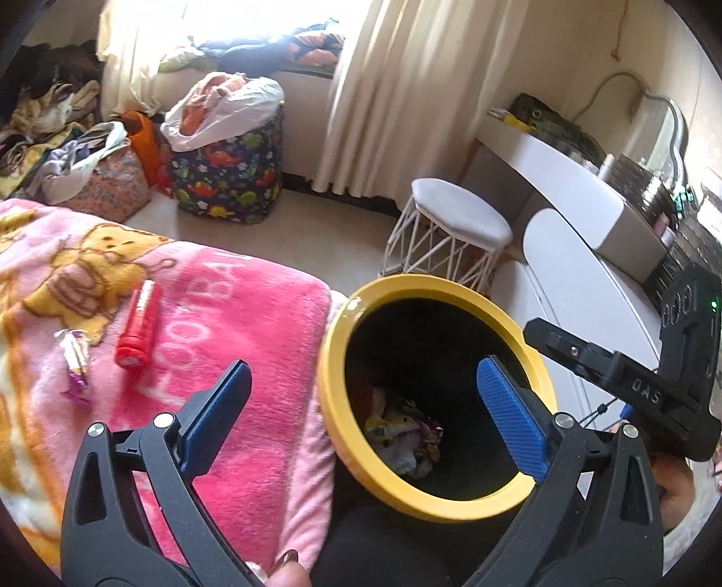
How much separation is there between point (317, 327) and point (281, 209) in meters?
1.120

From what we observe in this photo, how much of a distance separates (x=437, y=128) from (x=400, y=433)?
3.722 feet

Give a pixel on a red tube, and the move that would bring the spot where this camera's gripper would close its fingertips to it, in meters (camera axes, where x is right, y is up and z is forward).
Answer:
(136, 325), offset (-0.192, 0.002, 0.049)

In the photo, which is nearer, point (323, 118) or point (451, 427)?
point (451, 427)

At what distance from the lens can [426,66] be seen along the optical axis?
88.1 cm

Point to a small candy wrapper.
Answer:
[75,360]

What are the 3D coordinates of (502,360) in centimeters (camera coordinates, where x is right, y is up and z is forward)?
(18.3, -9.4, 31.9)

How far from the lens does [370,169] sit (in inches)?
47.50

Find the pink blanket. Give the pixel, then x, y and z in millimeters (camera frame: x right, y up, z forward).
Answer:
(252,316), at (-105, -28, 253)

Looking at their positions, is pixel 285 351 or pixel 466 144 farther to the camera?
pixel 466 144

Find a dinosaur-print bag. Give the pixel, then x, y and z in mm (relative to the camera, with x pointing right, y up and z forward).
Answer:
(226, 175), at (-511, 422, 905)

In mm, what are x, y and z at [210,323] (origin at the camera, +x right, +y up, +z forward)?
(-143, -34, 234)

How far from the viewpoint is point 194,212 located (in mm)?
1036

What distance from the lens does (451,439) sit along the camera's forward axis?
0.363m

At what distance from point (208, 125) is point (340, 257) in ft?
2.454

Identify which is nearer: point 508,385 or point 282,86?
point 508,385

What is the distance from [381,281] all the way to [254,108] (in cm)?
88.3

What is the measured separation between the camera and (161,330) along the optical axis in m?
0.209

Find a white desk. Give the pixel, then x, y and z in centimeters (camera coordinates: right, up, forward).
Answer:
(564, 180), at (53.2, 27.9, 54.5)

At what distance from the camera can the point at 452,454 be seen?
0.343 m

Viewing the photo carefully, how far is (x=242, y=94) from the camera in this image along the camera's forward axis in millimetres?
745

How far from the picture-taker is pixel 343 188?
1242mm
